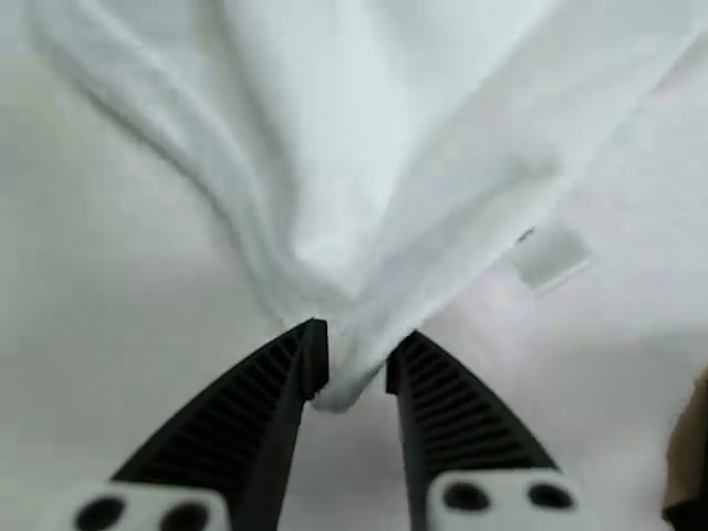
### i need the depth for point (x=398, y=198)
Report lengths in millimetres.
That's 157 millimetres.

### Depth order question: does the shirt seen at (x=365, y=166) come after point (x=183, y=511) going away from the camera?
Yes.

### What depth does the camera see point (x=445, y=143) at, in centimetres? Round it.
The depth is 15 centimetres.

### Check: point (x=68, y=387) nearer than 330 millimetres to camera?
Yes.

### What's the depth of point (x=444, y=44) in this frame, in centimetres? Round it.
About 15 centimetres.

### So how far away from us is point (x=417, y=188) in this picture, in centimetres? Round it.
About 16 centimetres from the camera.

